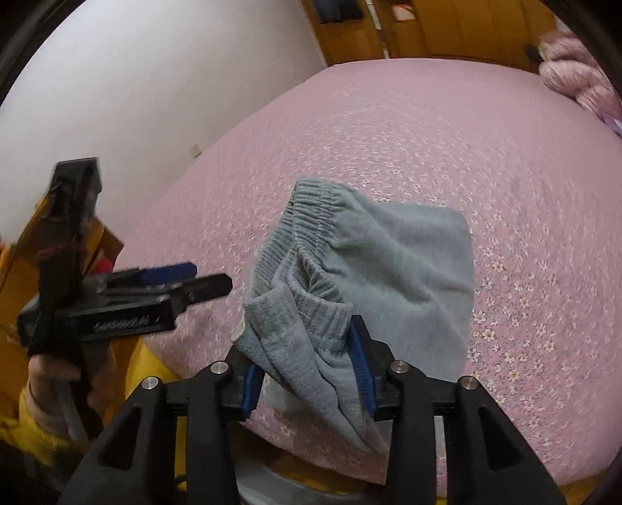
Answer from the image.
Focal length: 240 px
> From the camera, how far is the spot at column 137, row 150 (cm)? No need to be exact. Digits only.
118
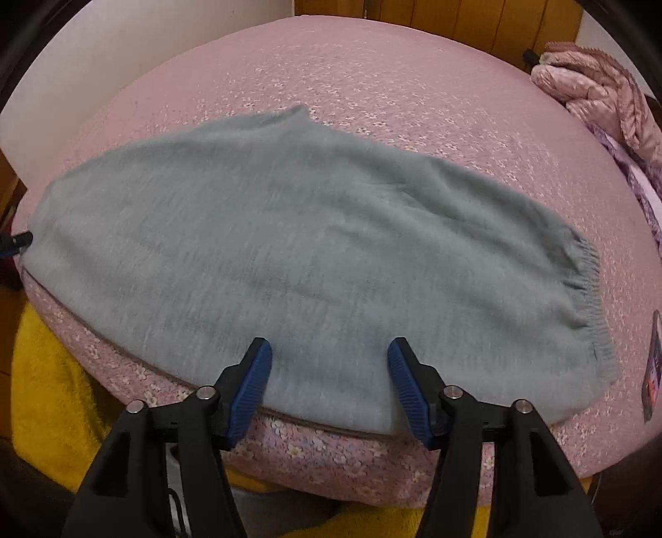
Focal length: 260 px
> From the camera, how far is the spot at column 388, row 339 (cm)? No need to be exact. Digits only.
12
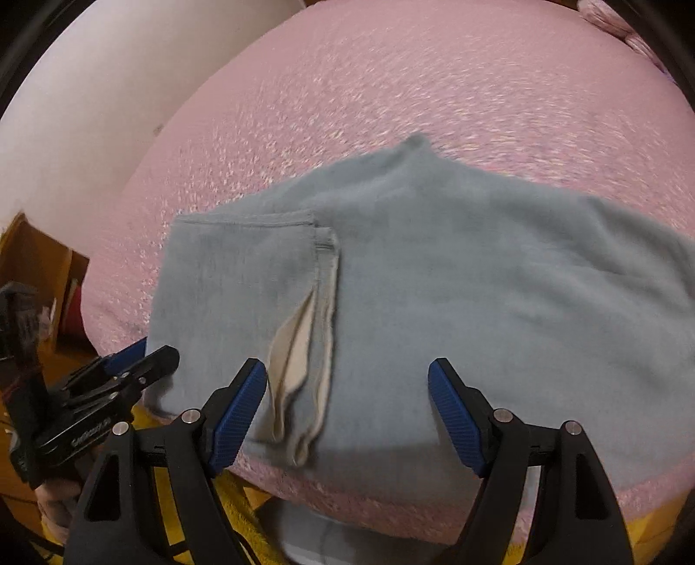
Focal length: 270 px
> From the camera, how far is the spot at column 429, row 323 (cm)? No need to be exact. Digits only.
12
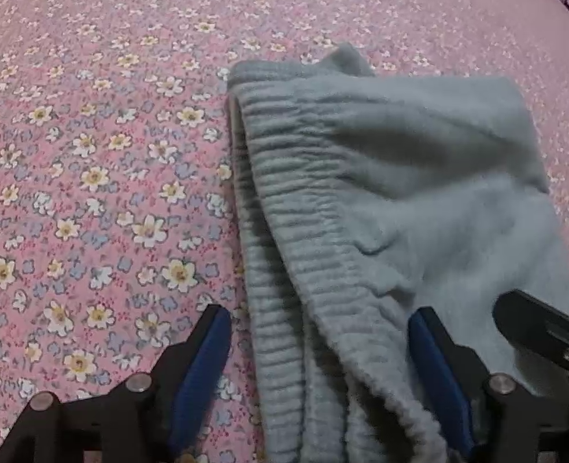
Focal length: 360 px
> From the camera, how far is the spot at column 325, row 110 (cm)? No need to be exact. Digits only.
11
